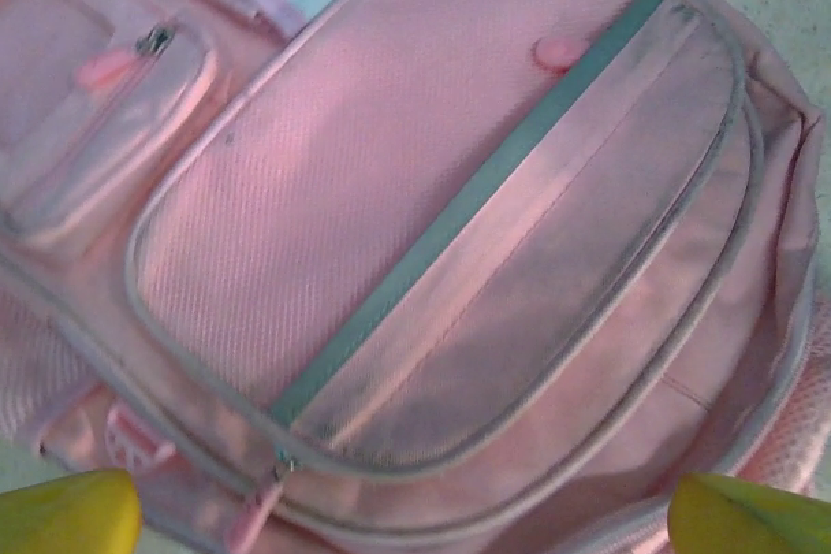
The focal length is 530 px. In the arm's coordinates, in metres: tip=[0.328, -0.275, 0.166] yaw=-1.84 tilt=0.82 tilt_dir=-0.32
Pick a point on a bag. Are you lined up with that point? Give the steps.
Bag: pixel (366, 225)
Spot straight below the gripper: (389, 500)
Gap right in the picture: about -0.008 m
Gap up in the picture: about 0.090 m
Picture right, in the arm's axes = (cos(yaw), sin(yaw)) = (cos(-1.84), sin(-1.84)) = (-0.266, -0.964)
Picture up, in the arm's axes = (-sin(yaw), cos(yaw)) = (0.964, -0.266)
Move = gap right * picture right + gap up * picture up = -0.008 * (-0.266, -0.964) + 0.090 * (0.964, -0.266) = (0.089, -0.016) m
Target = tip + move = (0.328, -0.275) + (0.089, -0.016) = (0.417, -0.291) m
Distance to move = sqrt(0.089^2 + (-0.016)^2) = 0.090 m
Lined up (within 0.02 m)? 0.090 >= 0.02, so no
